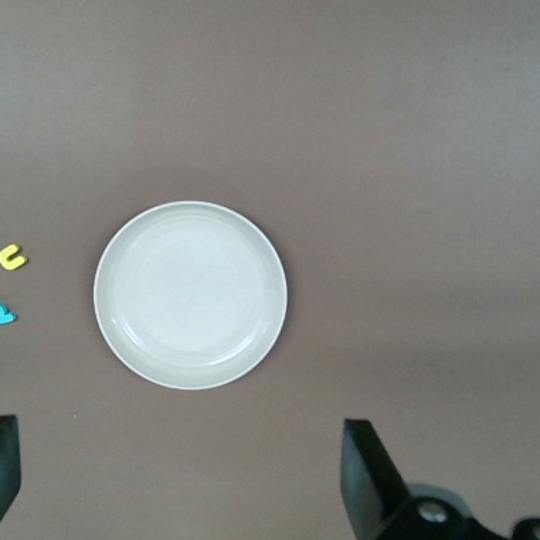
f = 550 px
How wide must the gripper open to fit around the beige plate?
I'd say 200mm.
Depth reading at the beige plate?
Its depth is about 579mm.
